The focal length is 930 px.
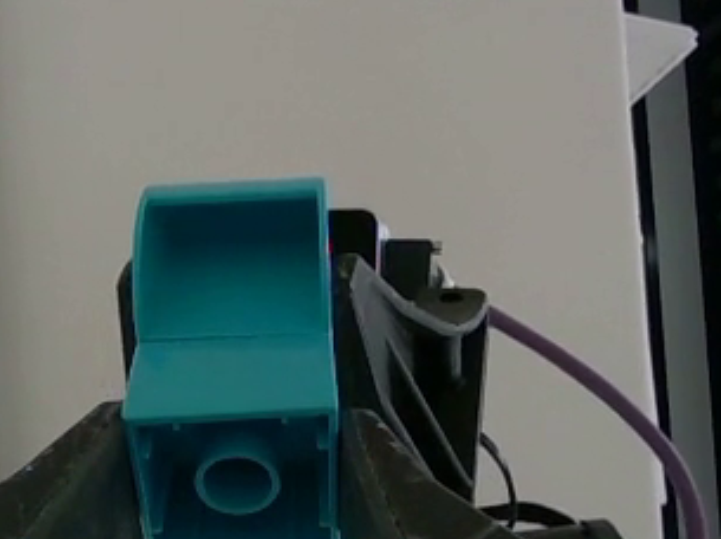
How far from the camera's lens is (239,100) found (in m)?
0.759

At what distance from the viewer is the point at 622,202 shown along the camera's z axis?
804 mm

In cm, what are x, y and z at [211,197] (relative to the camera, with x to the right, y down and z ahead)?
(-2.5, -1.2, 15.2)

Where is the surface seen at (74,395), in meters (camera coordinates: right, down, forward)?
(-0.234, 0.103, 0.735)

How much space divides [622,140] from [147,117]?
1.305 ft

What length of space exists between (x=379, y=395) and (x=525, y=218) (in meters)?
0.616

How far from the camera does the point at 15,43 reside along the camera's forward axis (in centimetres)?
73.6

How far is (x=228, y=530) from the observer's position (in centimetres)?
14.1

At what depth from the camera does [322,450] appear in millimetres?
137

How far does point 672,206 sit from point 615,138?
12.044 ft

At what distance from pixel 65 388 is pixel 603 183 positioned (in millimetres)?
481

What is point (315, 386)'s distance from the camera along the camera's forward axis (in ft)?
0.444

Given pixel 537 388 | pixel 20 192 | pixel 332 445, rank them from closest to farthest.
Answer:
1. pixel 332 445
2. pixel 20 192
3. pixel 537 388

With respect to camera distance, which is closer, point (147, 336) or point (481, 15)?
point (147, 336)

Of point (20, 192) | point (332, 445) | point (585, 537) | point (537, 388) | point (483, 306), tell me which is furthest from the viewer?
point (537, 388)

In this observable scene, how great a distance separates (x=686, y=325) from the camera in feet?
14.081

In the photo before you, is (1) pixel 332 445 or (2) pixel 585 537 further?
(2) pixel 585 537

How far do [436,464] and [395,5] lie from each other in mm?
606

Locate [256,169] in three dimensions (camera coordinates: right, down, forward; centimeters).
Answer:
(-8.6, -8.1, 75.9)

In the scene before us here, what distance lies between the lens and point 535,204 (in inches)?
31.21

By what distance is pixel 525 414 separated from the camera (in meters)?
0.783

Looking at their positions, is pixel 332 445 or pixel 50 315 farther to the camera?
pixel 50 315

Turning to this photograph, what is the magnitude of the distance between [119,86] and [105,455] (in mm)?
672
